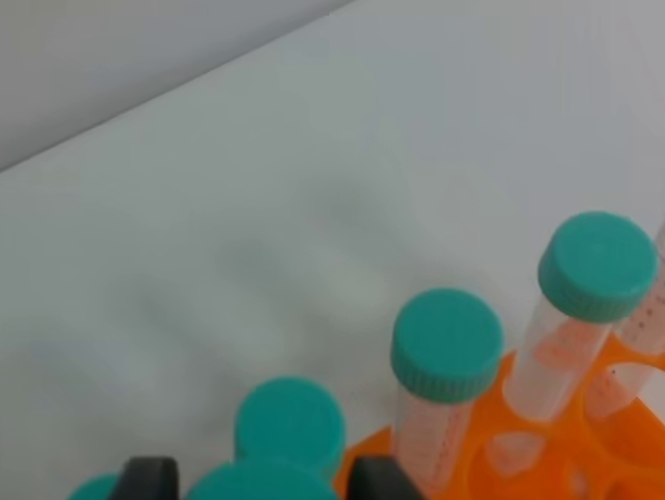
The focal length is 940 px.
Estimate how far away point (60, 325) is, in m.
0.327
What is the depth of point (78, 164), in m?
0.365
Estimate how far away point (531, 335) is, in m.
0.213
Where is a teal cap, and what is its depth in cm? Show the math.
Location: (598, 263)
Opposite edges: (573, 317), (623, 217)
Apparent size = √((623 - 573)² + (317 - 217)²) = 112 px
Physical size ≈ 2.2 cm
Distance = focal length × physical size / apparent size = 940 × 2.2 / 112 = 18.5 cm
